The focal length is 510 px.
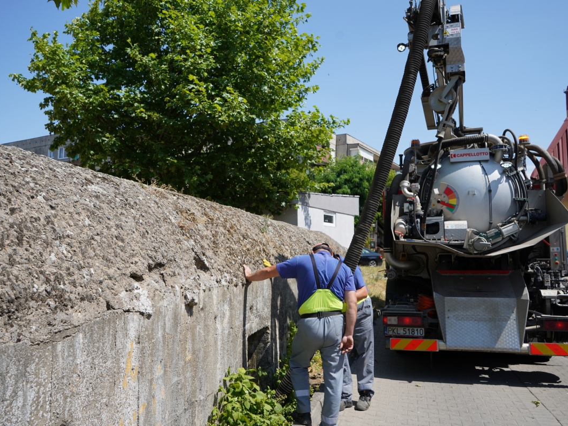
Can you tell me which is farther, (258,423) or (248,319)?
(248,319)

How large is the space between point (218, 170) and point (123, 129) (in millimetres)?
2770

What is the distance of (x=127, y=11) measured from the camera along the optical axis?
46.1 ft

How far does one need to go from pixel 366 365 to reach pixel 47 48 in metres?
12.0

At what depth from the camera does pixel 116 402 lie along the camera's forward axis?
9.29 ft

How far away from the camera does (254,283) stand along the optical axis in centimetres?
533

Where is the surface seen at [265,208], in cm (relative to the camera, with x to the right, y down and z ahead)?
(-57, -13, 1537)

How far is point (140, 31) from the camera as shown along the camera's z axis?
563 inches

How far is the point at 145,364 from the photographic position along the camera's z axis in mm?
3140

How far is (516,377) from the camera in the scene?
296 inches

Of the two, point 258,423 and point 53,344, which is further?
point 258,423

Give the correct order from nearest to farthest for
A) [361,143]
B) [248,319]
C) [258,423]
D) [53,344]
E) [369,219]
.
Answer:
[53,344]
[258,423]
[248,319]
[369,219]
[361,143]

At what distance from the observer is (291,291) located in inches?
270

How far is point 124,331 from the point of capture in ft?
9.56

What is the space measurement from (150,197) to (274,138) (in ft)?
33.5

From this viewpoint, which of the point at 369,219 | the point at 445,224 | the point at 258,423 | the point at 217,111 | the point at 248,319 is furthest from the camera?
the point at 217,111

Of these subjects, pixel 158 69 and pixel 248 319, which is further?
pixel 158 69

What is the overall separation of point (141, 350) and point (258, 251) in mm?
2915

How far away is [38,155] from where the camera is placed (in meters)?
3.06

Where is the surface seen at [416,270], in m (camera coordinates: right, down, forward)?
(2.09, 0.91, 8.09)

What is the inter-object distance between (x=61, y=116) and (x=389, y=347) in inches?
427

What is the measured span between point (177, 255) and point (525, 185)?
5.78 metres

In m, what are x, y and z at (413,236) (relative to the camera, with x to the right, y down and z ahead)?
(1.96, 0.36, 7.75)
